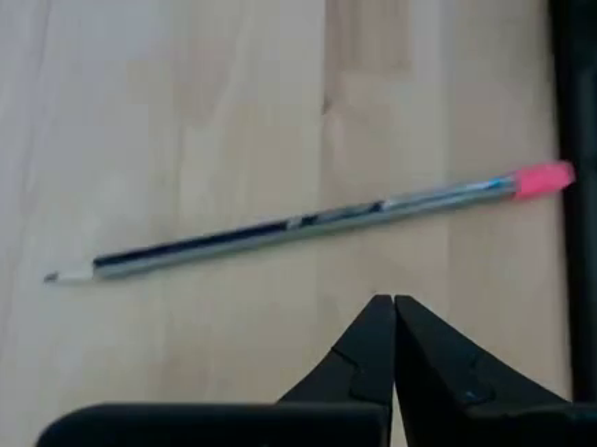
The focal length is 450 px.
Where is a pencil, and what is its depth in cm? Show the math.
Location: (319, 225)
Endpoints: (44, 278), (574, 172)
Apparent size = sqrt((574 - 44)^2 + (278 - 172)^2) = 540 px
Actual size: about 18.6 cm
Distance from the camera = focal length * actual size / apparent size = 450 * 18.6 / 540 = 15.5 cm
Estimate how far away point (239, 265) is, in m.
0.15
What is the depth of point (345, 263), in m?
0.15
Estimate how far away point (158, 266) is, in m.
0.14
